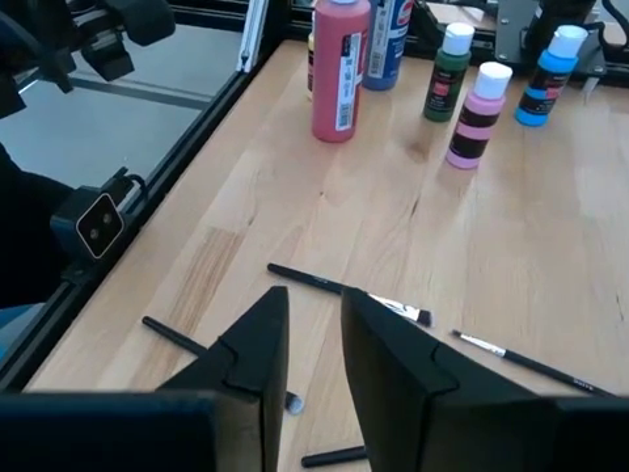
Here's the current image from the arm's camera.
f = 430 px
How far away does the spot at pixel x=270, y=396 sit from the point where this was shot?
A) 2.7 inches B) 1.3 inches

A)

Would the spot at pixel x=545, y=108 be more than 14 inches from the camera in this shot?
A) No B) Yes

B)

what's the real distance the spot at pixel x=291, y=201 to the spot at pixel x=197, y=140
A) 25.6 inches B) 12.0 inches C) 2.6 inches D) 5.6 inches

D)

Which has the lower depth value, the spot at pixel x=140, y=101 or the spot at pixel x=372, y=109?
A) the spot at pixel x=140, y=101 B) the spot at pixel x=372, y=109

B)

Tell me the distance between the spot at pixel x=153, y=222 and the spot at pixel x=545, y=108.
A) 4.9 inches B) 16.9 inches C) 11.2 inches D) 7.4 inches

B)

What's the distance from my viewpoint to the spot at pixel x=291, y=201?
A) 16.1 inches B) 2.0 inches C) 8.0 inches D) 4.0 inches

A)

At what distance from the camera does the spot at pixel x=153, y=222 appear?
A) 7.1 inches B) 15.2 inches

B)

